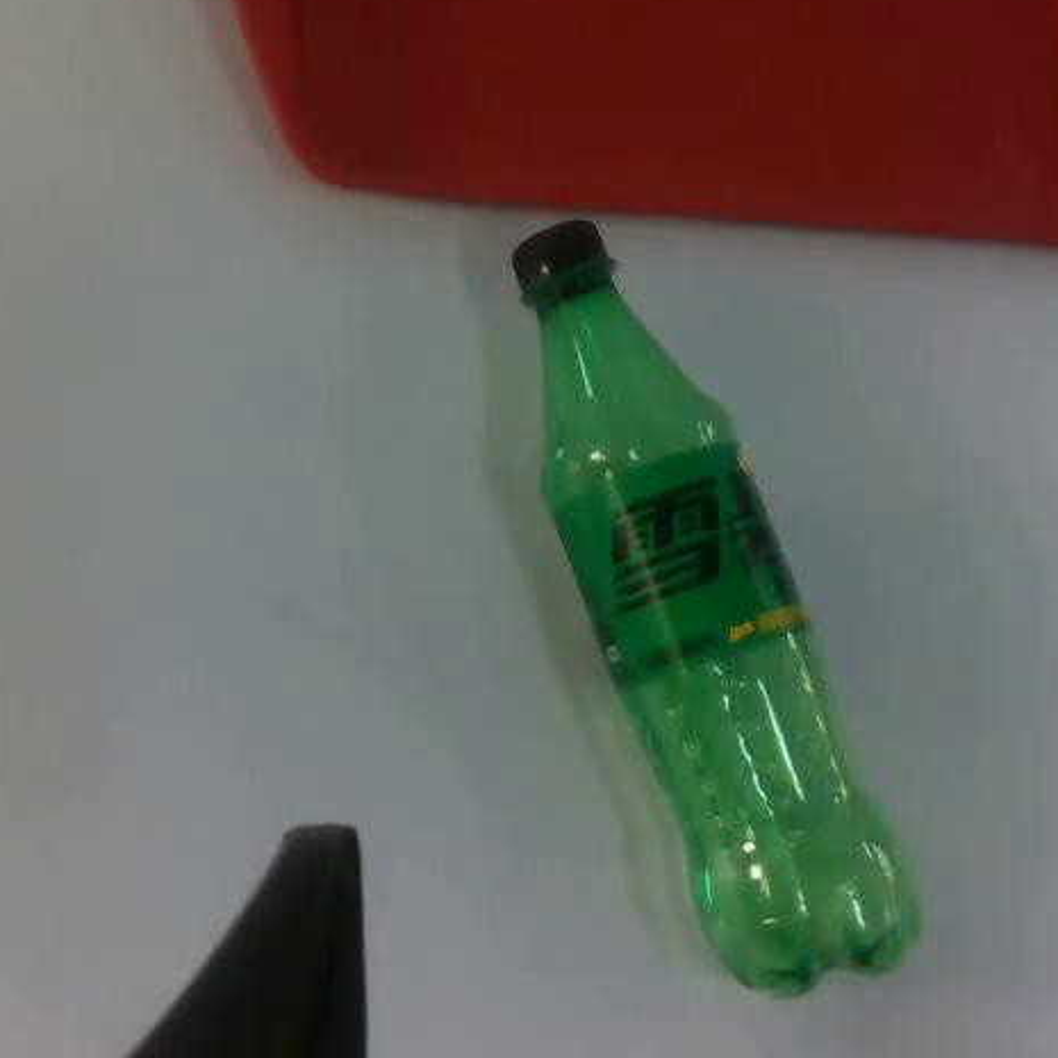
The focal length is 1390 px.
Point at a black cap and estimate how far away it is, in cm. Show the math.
Location: (569, 244)
Endpoints: (512, 267), (599, 237)
Apparent span = √((599 - 512)² + (267 - 237)²) = 92 px
Actual span ≈ 2.9 cm
Depth = focal length · actual span / apparent span = 1390 · 2.9 / 92 = 43.8 cm
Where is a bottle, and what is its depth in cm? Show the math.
Location: (797, 877)
Endpoints: (556, 226), (829, 967)
Apparent span = √((829 - 556)² + (967 - 226)²) = 790 px
Actual span ≈ 23.7 cm
Depth = focal length · actual span / apparent span = 1390 · 23.7 / 790 = 41.7 cm
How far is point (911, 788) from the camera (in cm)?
46.4
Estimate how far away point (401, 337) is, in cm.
45.9
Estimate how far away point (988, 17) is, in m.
0.56
